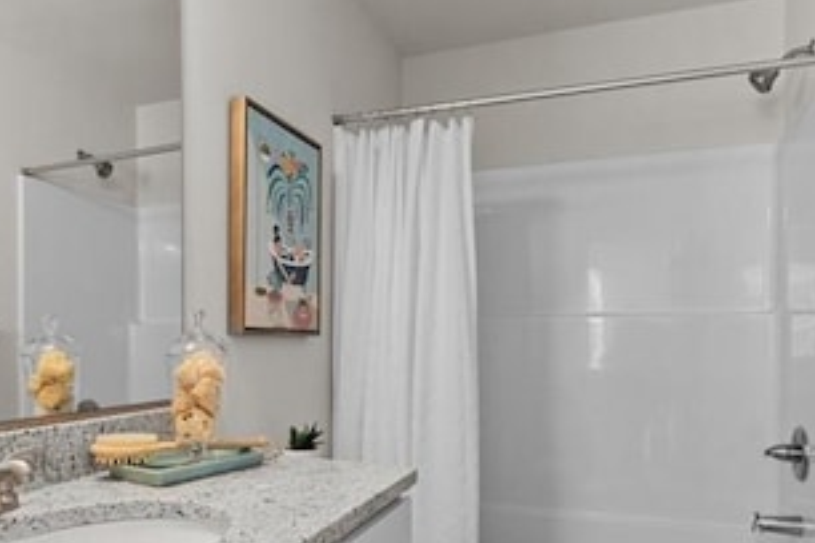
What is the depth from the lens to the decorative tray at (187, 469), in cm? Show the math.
Edges: (115, 479), (264, 453)
Physical span parallel to the image plane ≈ 27.7 cm
Apparent span = √((264 - 115)² + (479 - 453)²) = 151 px
Focal length ≈ 690 px
Distance from the camera = focal length × physical span / apparent span = 690 × 27.7 / 151 = 126.6 cm
